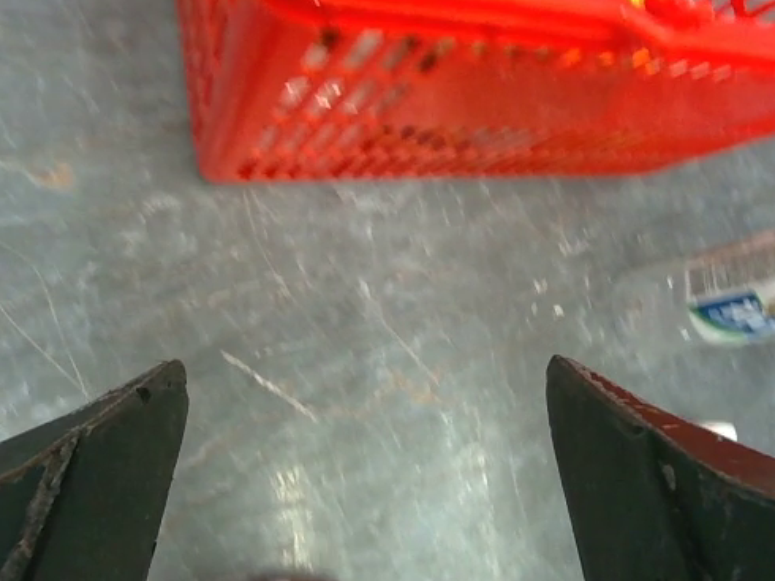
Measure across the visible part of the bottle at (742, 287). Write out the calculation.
Real span ~ 6.5 cm
Edges: (737, 242), (749, 341)
Span in the image = sqrt((749 - 737)**2 + (341 - 242)**2) = 100 px
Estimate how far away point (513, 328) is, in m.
0.451
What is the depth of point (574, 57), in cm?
24.7
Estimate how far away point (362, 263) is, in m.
0.409
